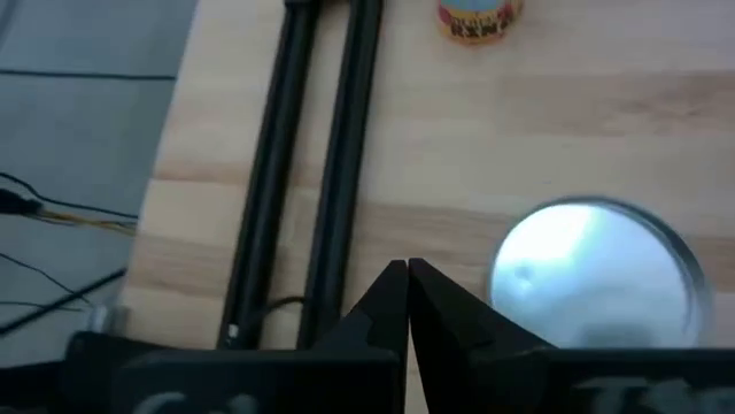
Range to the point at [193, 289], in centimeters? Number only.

27.9

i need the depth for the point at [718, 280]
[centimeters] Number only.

19.5

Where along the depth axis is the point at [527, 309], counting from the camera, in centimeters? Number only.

21.6

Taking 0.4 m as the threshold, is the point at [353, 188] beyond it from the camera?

No.

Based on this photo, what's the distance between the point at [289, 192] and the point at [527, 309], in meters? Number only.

0.177

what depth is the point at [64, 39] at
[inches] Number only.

65.8

